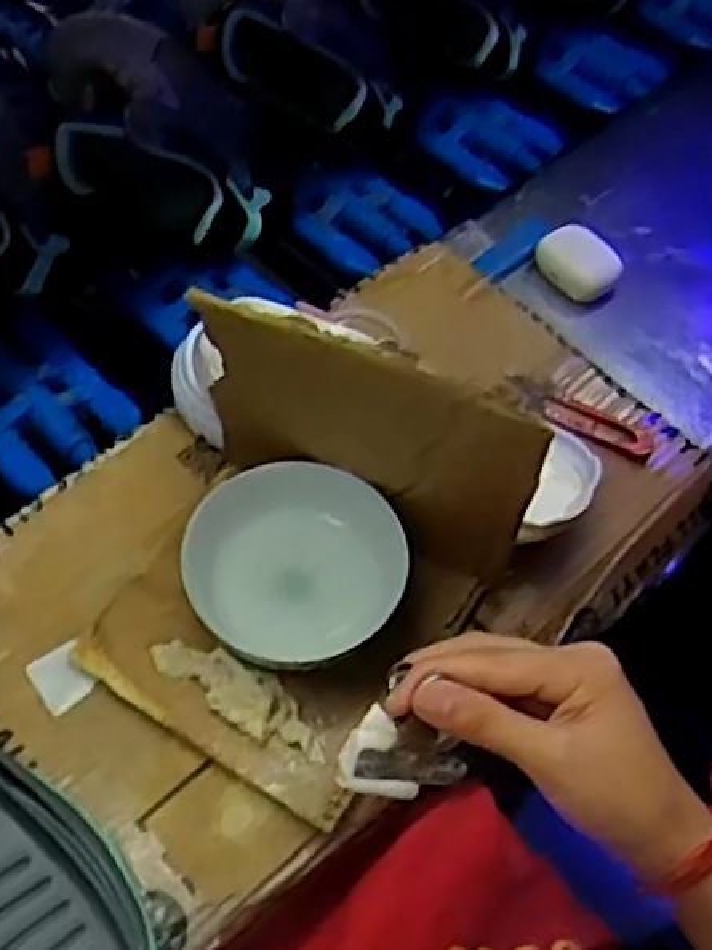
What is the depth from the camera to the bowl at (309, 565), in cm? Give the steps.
Edge pixels: (180, 565), (410, 565)
True size across the line of sight ≈ 12.0 cm
Apparent size = 410 − 180 = 230 px
Focal length ≈ 1020 px
Depth = focal length × true size ÷ apparent size = 1020 × 12.0 ÷ 230 = 53.2 cm
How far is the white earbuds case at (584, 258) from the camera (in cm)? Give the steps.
Edge pixels: (545, 233), (610, 291)
True size across the line of sight ≈ 6.1 cm
Apparent size = √((610 − 545)² + (291 − 233)²) = 87 px
Depth = focal length × true size ÷ apparent size = 1020 × 6.1 ÷ 87 = 71.5 cm
